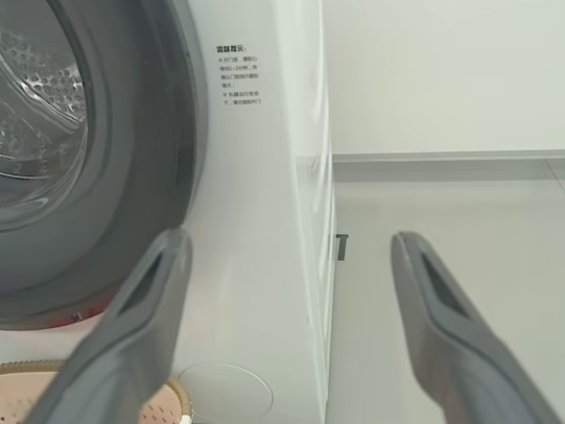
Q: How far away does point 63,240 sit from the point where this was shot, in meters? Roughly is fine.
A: Approximately 0.43 meters.
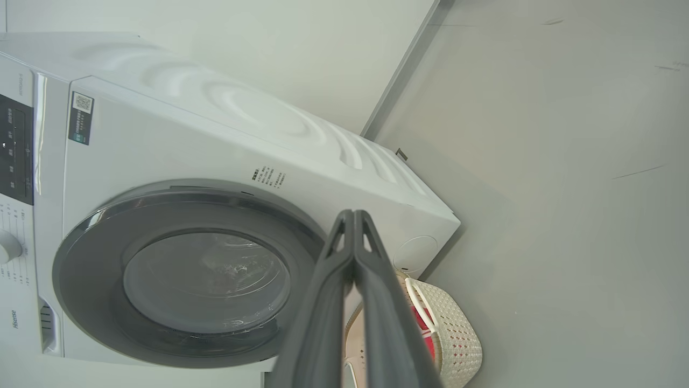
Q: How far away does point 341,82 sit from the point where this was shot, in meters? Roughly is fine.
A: Approximately 0.89 meters.
